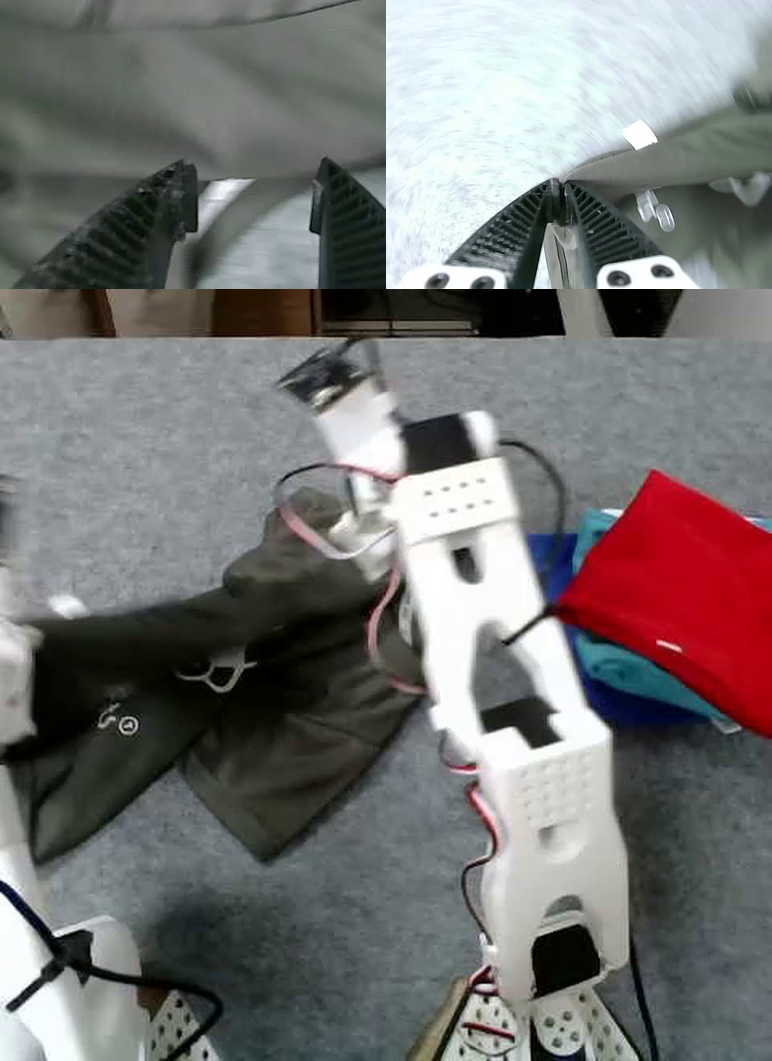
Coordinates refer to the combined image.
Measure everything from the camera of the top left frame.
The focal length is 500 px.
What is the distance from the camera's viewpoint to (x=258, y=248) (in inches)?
8.08

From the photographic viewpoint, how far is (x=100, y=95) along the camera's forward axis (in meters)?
0.187

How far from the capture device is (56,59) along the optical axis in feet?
0.604

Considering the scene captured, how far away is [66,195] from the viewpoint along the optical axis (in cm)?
20.1

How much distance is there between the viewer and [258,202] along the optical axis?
20.0 centimetres

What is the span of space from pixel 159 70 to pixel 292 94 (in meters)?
0.050

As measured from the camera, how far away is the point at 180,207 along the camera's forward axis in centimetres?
12.5

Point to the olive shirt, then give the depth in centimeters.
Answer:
(157, 51), 18.2 centimeters

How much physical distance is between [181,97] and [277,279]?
8.5cm

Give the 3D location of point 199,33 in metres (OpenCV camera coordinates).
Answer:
(0.002, -0.040, 0.179)

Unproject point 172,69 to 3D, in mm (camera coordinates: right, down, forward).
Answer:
(-8, -27, 184)

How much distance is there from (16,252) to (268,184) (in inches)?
4.02

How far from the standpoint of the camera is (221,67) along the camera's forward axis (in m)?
0.183

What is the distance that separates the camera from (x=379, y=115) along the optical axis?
189 millimetres

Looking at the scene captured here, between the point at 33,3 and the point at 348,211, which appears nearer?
the point at 348,211

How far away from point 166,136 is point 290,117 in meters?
0.047

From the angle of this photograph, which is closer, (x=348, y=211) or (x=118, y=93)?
(x=348, y=211)

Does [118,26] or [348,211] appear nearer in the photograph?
[348,211]
